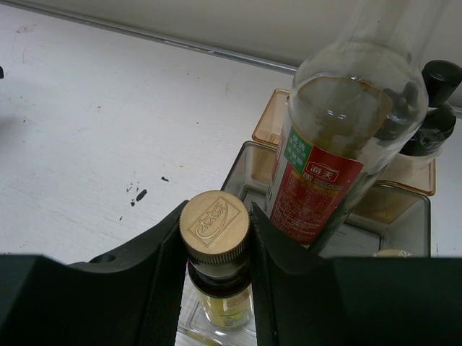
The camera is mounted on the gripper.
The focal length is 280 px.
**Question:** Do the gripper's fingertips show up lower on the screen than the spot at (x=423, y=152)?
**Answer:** Yes.

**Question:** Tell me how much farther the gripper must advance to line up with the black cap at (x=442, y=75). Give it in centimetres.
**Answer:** Estimated 9.3cm.

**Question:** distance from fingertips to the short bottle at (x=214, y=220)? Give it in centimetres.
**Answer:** roughly 4.0cm

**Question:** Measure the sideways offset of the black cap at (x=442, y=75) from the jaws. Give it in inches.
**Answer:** My estimate is 5.8in right.

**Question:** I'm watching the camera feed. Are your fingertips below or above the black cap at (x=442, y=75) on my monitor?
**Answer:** The fingertips appear below the black cap at (x=442, y=75) in the photo.

